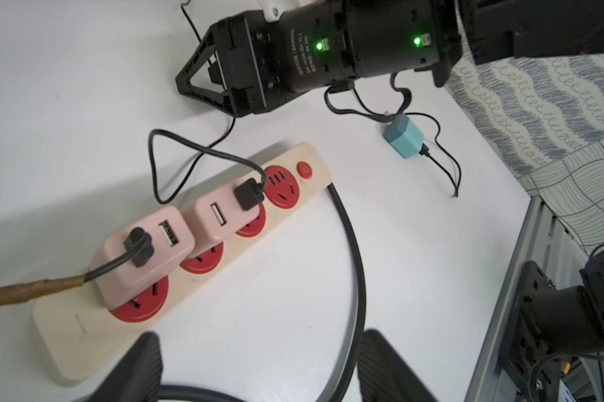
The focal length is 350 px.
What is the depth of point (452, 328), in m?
0.34
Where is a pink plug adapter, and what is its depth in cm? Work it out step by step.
Pixel: (217, 216)
Edges: (204, 194), (228, 235)
Span in pixels = √((228 − 204)² + (235 − 194)²) = 48 px
True span ≈ 2.4 cm
Distance from the camera = focal length × true span ÷ span in pixels = 350 × 2.4 ÷ 48 = 17.5 cm
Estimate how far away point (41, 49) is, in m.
0.26
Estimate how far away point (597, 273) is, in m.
0.35
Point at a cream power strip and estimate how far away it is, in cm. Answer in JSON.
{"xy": [82, 332], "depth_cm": 17.1}
